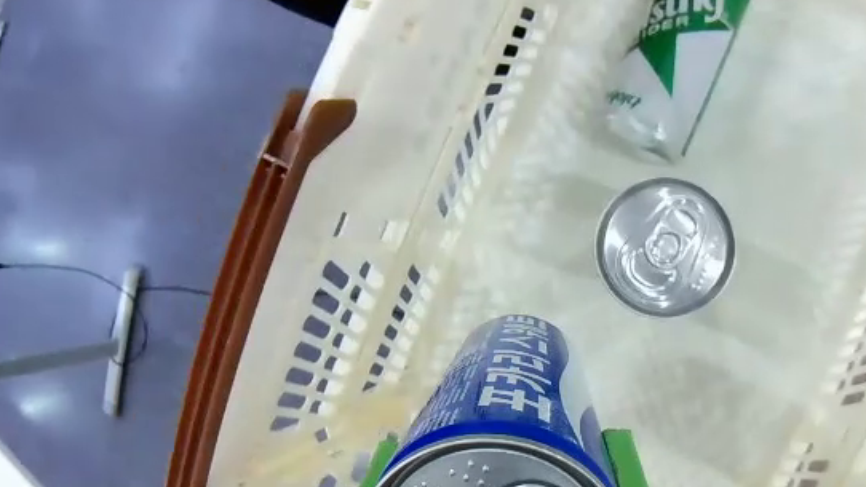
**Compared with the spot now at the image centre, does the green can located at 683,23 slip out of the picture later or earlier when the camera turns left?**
earlier

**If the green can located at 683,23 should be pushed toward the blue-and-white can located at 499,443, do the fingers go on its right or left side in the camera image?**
right

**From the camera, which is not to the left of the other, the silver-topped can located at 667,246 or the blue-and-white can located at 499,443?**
the silver-topped can

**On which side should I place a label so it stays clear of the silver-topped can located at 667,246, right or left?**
left

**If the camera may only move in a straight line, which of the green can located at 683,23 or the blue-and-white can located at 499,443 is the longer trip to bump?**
the green can

